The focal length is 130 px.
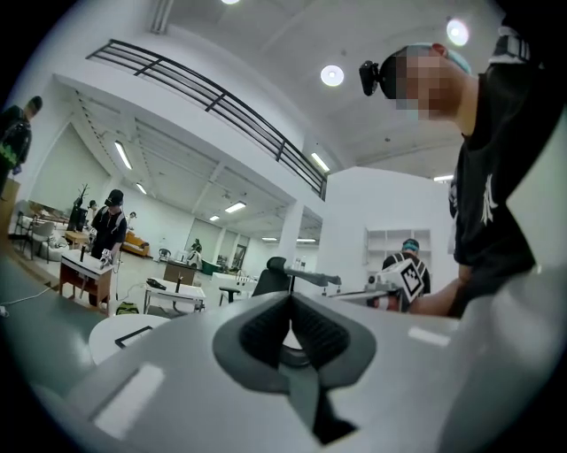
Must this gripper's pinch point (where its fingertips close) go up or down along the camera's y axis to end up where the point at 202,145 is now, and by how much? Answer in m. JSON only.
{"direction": "up", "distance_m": 1.198}

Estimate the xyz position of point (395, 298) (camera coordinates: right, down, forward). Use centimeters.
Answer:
(18.2, 12.3, 17.4)

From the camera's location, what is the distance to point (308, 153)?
520.8cm

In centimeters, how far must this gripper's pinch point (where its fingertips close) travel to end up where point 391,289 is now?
19.2

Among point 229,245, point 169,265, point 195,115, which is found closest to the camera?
point 195,115

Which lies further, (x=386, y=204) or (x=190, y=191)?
(x=190, y=191)

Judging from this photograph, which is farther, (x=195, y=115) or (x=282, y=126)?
(x=282, y=126)

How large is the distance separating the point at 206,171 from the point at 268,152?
4.719 ft

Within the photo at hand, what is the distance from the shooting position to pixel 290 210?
2699 millimetres

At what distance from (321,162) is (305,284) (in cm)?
559.2

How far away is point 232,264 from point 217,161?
4524 mm

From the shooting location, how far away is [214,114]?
5.546 ft

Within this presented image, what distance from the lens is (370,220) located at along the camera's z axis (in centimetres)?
237.8

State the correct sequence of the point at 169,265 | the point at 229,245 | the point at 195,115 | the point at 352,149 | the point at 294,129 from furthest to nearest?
the point at 229,245 → the point at 352,149 → the point at 294,129 → the point at 169,265 → the point at 195,115

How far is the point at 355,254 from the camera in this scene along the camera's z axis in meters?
2.342

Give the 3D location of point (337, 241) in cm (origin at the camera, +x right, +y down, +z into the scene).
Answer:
(103.6, 31.3, 272.1)

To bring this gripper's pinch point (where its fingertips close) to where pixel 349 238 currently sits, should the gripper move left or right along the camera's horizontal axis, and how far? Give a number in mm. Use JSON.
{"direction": "right", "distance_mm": 1233}

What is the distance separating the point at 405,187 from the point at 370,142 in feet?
10.718

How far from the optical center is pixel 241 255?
18.734 feet

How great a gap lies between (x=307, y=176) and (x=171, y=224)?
580.2 centimetres

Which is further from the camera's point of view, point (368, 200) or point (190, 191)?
point (190, 191)

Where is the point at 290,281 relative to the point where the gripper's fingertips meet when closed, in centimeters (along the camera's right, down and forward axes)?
(1.5, 55.4, 128.5)

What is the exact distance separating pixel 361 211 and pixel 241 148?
2535 mm

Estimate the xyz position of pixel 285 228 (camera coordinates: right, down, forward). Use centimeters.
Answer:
(-4.6, 4.7, 260.9)

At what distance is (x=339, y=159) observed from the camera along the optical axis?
14.464 feet

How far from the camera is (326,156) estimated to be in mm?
5193

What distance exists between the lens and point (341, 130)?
3.969 metres
